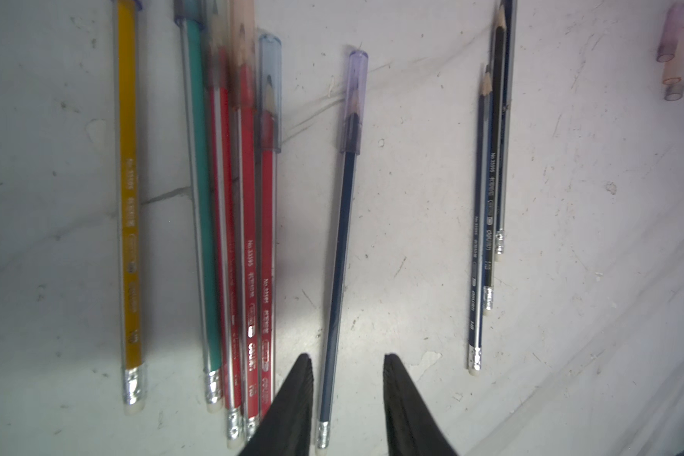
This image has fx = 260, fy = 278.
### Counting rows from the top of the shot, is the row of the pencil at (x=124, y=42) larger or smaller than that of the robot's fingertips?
smaller

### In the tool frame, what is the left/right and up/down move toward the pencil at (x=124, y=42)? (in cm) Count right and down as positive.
-8.6, -10.1

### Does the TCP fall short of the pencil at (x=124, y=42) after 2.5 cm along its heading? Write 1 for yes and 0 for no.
1

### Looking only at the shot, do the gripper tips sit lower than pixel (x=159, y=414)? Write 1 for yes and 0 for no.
0

